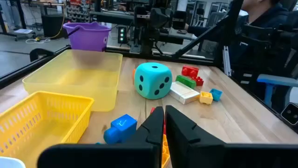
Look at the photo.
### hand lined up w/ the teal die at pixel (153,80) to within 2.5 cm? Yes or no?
no

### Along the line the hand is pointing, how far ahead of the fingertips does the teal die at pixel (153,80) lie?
Approx. 26.2 cm.

